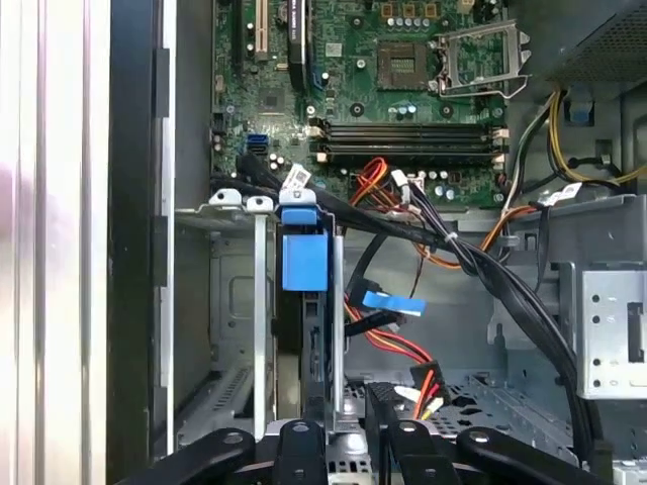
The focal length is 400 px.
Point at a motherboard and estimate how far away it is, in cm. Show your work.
Location: (327, 83)
Edges: (212, 104), (504, 104)
Apparent span = 504 - 212 = 292 px
True span ~ 24.3 cm
Depth = focal length * true span / apparent span = 400 * 24.3 / 292 = 33.3 cm
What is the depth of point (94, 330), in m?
0.35
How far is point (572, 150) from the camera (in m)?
0.35
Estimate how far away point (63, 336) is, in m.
0.34
